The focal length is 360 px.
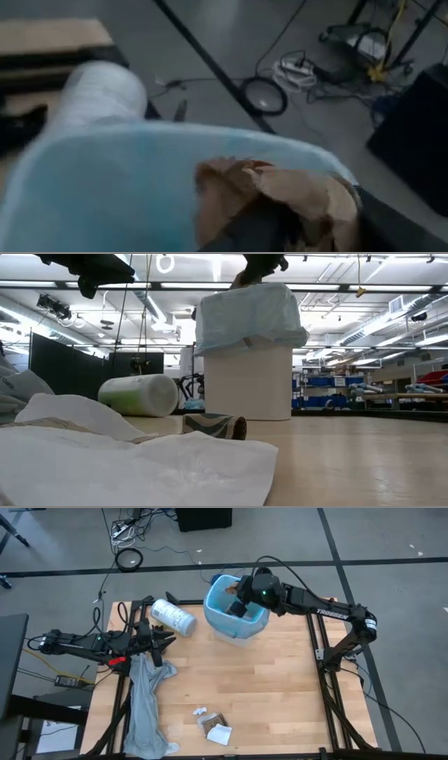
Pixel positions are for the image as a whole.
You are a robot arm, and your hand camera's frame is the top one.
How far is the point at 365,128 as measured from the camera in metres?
2.078

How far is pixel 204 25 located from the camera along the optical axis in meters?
2.363

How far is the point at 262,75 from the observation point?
215.3 centimetres

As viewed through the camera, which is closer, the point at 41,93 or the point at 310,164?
the point at 310,164

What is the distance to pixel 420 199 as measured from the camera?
178.6 centimetres

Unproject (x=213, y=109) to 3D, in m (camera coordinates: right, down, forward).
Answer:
(-0.047, -0.084, 1.826)

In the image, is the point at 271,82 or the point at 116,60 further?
the point at 271,82

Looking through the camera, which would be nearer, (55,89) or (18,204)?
(18,204)

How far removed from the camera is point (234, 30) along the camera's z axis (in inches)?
95.64

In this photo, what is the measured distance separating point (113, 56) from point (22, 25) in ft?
0.524

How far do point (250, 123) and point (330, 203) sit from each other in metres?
1.752

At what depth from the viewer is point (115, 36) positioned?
203.0 centimetres

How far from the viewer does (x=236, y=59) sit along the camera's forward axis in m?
2.198

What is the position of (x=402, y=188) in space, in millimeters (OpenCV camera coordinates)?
(964, 336, 1807)

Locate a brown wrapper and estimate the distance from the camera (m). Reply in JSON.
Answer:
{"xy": [310, 196], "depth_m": 0.084}

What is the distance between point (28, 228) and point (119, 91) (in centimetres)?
32.7

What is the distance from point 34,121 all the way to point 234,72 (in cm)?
164.2

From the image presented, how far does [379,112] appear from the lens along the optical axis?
7.086 ft
